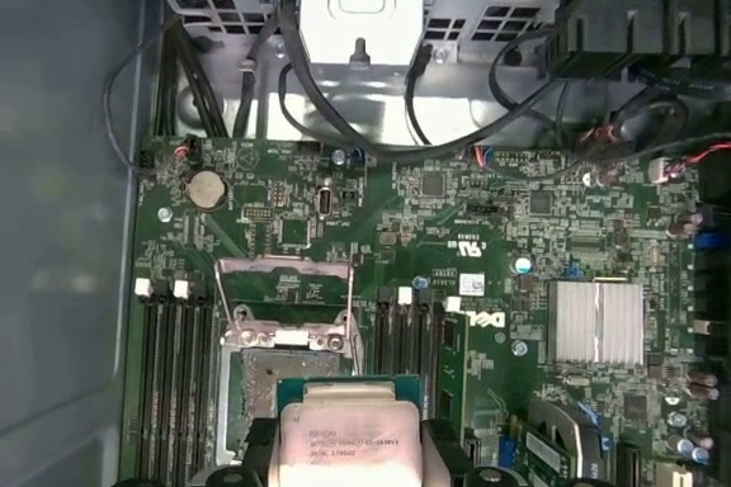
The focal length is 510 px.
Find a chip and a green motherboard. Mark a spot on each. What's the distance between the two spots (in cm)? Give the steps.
Chip: pixel (541, 198), depth: about 27.0 cm
Green motherboard: pixel (449, 261), depth: about 27.0 cm
Offset across the image: about 6.0 cm
Depth offset = 27.0 - 27.0 = 0.0 cm
Total distance = sqrt(offset across the image^2 + depth offset^2) = sqrt(6.0^2 + 0.0^2) = 6.0 cm
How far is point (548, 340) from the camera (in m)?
0.263
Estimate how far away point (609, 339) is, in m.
0.253
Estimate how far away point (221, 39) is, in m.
0.295
